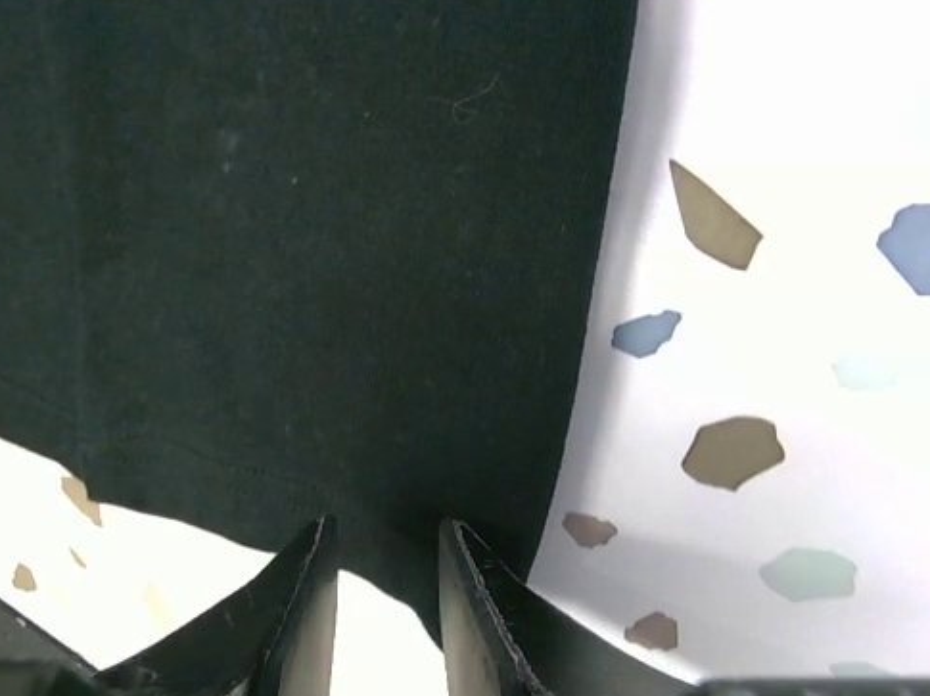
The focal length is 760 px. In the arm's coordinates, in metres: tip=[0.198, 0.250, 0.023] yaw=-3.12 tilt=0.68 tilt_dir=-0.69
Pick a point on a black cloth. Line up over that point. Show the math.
Black cloth: at (234, 242)
Spot straight below the gripper: (414, 510)
Error right in the image ≈ -0.042 m
Error up in the image ≈ 0.051 m
Image right, in the arm's axes = (cos(yaw), sin(yaw)) = (cos(-3.12), sin(-3.12)) = (-1.000, -0.022)
Image up, in the arm's axes = (-sin(yaw), cos(yaw)) = (0.022, -1.000)
Move = error right × image right + error up × image up = -0.042 × (-1.000, -0.022) + 0.051 × (0.022, -1.000) = (0.043, -0.050) m
New position = tip + move = (0.198, 0.250) + (0.043, -0.050) = (0.241, 0.200) m
Length of the move = √(0.043² + (-0.050)²) = 0.066 m
Already lined up (within 0.02 m)? 0.066 ≥ 0.02, so no
